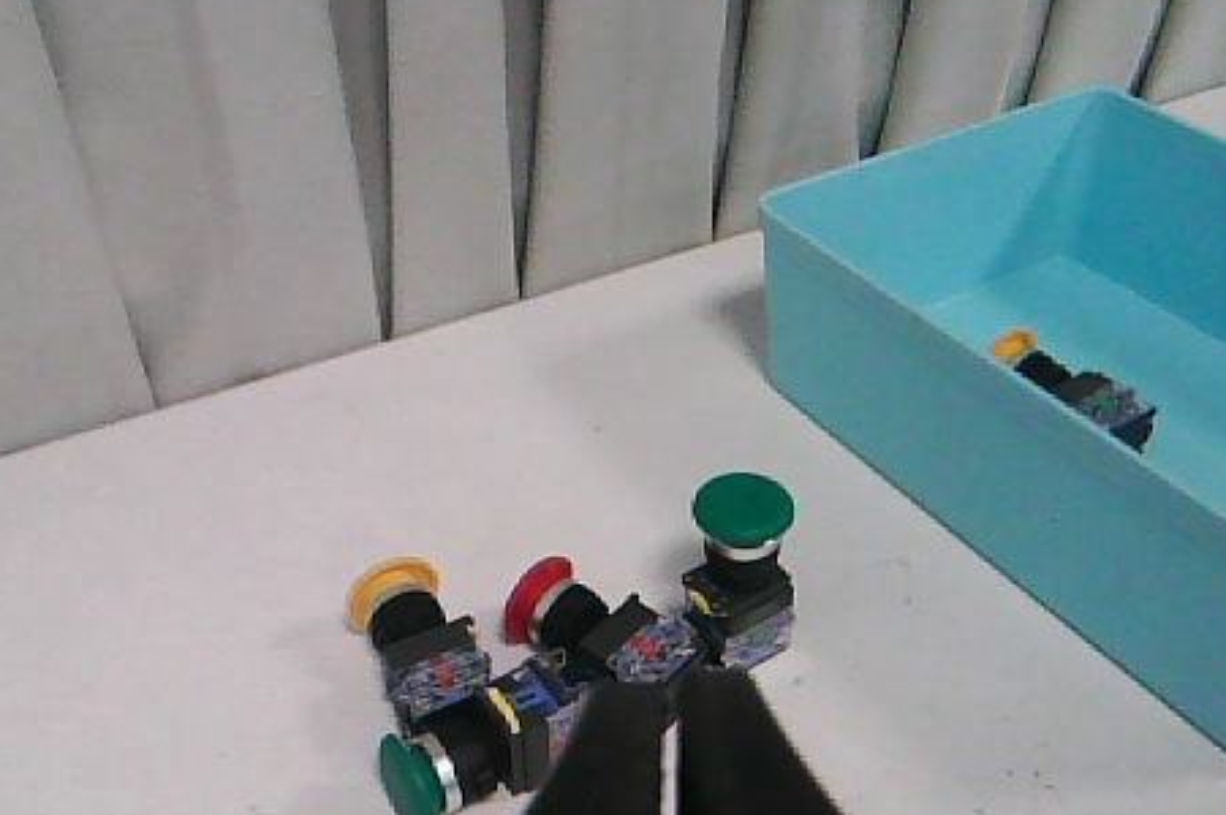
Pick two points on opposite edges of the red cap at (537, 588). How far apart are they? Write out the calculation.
Actual size ≈ 3.5 cm
Opposite edges: (507, 634), (559, 558)
Size in pixels = sqrt((559 - 507)^2 + (634 - 558)^2) = 92 px
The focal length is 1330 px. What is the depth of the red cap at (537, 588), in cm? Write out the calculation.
Distance = focal length * actual size / size in pixels = 1330 * 3.5 / 92 = 50.6 cm
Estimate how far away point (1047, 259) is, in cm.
73.1
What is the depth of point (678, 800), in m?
0.106
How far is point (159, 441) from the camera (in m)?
0.630
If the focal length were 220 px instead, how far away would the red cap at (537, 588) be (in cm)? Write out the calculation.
Distance = focal length * actual size / size in pixels = 220 * 3.5 / 92 = 8.4 cm
